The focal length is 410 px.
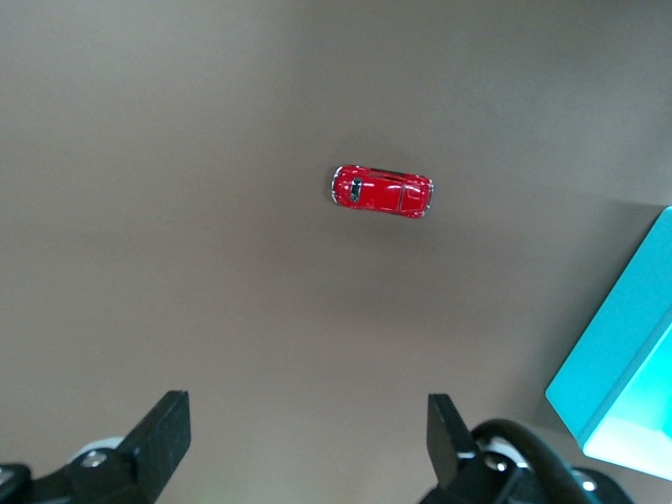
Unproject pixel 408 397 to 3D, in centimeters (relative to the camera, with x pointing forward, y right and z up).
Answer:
(54.1, 9.4, -19.2)

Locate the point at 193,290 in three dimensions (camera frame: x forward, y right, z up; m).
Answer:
(0.465, -0.166, -0.042)

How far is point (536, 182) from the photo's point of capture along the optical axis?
46.0 cm

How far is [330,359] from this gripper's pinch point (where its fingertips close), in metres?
0.355

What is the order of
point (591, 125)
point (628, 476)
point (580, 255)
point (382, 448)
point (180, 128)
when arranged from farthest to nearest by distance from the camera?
point (628, 476), point (382, 448), point (580, 255), point (591, 125), point (180, 128)

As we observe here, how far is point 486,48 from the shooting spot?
0.409 meters

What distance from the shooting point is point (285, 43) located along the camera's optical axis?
0.390 meters

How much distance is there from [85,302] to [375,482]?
0.456 m

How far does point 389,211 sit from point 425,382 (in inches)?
9.61

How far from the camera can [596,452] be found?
48.0 centimetres

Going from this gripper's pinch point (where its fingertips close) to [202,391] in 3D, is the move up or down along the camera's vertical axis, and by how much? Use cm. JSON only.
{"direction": "down", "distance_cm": 11.3}

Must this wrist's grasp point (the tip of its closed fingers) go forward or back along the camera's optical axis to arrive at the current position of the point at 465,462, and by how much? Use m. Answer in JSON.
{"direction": "back", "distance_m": 0.054}

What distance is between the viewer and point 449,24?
39.9 centimetres

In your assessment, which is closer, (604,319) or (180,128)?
(180,128)

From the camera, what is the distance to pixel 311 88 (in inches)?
15.95

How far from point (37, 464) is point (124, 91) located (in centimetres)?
48.5

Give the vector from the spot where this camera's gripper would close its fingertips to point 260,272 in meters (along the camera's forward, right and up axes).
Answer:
(0.301, -0.078, 0.038)

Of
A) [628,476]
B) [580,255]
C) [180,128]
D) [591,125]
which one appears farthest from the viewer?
[628,476]

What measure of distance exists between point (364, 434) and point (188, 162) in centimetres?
41.5

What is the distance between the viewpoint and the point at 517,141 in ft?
1.452

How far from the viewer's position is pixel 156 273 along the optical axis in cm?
45.4

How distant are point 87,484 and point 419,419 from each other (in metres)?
0.520

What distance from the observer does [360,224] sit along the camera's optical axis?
1.498 feet

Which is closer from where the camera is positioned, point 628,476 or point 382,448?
point 382,448

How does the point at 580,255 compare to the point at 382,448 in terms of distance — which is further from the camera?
the point at 382,448

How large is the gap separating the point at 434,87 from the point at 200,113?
0.784ft

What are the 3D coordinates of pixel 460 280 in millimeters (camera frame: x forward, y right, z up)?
(492, 147, -33)
